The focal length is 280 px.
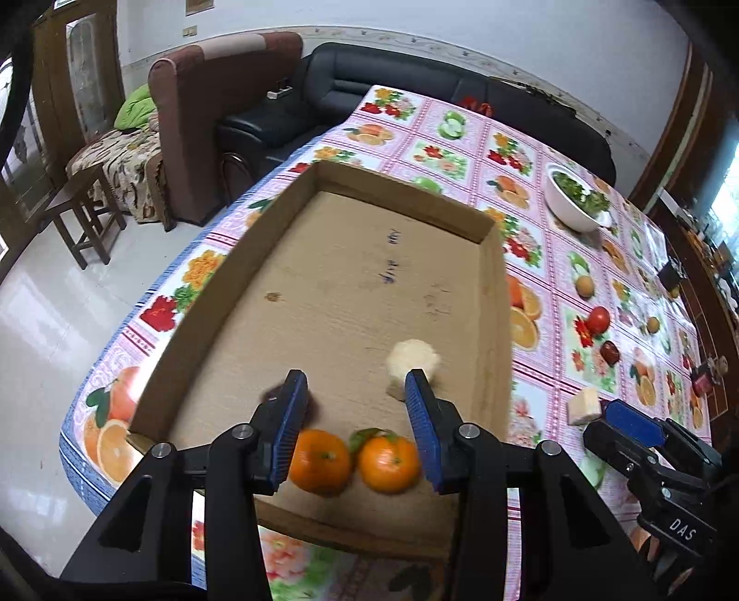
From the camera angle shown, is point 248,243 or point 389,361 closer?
point 389,361

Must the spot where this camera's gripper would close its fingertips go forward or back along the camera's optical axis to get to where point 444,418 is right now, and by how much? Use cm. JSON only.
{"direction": "back", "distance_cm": 4.6}

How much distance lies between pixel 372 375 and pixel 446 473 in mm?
126

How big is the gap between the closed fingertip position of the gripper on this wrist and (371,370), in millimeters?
63

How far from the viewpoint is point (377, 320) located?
0.706ft

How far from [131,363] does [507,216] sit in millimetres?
448

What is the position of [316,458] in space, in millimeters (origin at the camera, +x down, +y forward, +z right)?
(78, 127, -19)

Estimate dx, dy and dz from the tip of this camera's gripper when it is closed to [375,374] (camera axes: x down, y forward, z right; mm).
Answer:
(14, 59, 14)

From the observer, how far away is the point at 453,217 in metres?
0.281

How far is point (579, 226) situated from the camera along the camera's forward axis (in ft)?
1.100

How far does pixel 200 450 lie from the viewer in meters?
0.071

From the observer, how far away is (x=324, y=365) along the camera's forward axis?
18.8 centimetres

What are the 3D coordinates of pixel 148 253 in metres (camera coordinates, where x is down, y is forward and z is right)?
(-0.266, 1.202, -1.099)

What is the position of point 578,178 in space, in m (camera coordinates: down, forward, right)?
(-0.230, 0.366, 0.413)

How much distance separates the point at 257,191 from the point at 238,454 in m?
0.301

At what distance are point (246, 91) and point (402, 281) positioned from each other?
141.2 centimetres

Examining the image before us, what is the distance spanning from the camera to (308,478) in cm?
12.3

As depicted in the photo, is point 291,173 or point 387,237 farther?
point 291,173

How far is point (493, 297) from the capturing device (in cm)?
22.6

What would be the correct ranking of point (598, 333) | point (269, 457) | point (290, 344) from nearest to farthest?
point (269, 457) → point (290, 344) → point (598, 333)

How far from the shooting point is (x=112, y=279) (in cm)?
109.2

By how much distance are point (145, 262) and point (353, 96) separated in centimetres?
136.9

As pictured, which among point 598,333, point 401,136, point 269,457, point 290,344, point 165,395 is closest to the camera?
point 269,457

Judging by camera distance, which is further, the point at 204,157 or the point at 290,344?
the point at 204,157

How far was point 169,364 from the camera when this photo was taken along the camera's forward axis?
144 mm

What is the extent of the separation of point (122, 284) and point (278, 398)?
152.5 cm

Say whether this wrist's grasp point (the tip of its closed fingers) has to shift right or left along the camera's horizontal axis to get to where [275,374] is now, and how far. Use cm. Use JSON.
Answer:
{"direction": "left", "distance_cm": 5.3}
